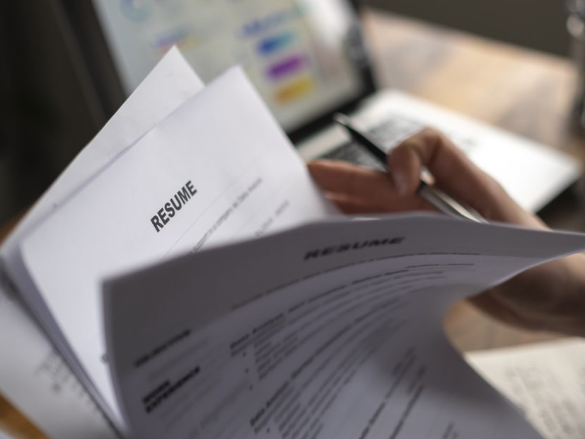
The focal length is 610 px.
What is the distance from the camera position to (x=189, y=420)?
0.87 feet

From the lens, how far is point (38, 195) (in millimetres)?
1830

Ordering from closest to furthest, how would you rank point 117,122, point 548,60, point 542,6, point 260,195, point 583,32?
point 117,122 < point 260,195 < point 583,32 < point 548,60 < point 542,6

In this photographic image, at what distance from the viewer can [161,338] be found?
23 cm

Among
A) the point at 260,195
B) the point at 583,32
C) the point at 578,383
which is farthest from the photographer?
the point at 583,32

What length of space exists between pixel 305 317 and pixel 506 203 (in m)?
0.20

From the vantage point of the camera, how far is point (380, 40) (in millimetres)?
1052

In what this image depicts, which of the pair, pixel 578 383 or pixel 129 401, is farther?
pixel 578 383

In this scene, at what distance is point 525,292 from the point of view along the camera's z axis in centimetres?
40

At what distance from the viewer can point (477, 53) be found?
38.8 inches

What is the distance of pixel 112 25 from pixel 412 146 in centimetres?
36

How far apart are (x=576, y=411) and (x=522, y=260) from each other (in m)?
0.18

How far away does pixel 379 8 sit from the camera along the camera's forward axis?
203 centimetres

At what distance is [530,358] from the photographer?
0.45 meters

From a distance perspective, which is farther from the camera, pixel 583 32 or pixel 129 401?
pixel 583 32

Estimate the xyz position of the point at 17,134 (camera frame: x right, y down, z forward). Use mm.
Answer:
(-755, -235, 1751)

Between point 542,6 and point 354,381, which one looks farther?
point 542,6

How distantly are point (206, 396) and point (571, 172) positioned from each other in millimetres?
537

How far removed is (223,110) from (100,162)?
3.3 inches

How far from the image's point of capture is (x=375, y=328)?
0.35 metres

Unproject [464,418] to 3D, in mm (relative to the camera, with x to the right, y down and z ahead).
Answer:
(106, 122, 366)

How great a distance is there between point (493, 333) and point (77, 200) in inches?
14.0

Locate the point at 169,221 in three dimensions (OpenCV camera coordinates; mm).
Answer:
(-58, 1, 293)
